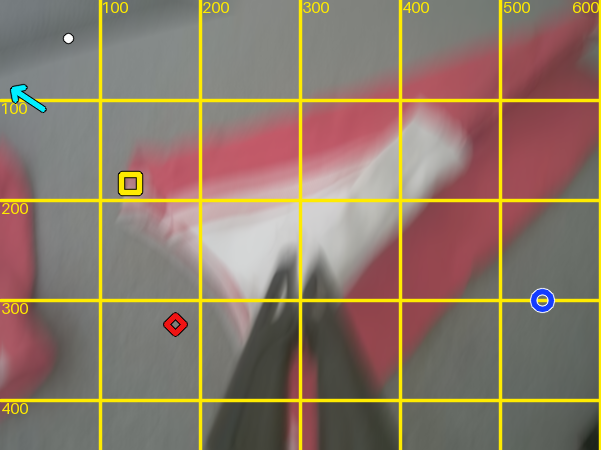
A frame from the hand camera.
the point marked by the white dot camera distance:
415 mm
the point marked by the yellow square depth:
183 mm
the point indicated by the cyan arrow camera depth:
253 mm
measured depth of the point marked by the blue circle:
191 mm
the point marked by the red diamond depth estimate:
158 mm
